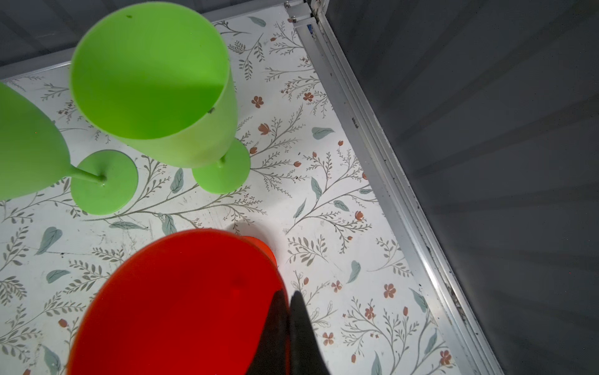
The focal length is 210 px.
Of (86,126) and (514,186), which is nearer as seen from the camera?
(514,186)

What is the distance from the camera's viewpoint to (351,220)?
280 millimetres

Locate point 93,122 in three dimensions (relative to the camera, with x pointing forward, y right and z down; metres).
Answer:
(0.108, -0.102, -0.030)

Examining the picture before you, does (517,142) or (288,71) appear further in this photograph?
(288,71)

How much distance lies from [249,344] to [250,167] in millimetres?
203

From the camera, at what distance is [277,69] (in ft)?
1.030

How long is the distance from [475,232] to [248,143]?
31.3 centimetres

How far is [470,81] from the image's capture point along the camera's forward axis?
210 mm

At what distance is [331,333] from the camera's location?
25.0cm

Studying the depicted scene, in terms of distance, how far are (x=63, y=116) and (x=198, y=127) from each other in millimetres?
293

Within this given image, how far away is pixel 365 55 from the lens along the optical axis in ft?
1.104

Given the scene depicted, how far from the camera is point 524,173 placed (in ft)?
0.642

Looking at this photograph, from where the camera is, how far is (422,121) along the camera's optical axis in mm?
280

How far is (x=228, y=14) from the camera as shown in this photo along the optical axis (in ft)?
1.085

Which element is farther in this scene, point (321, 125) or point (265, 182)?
point (321, 125)

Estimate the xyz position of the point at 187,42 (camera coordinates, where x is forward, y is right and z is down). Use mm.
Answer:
(141, -69, -89)

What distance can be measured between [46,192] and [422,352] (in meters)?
0.488
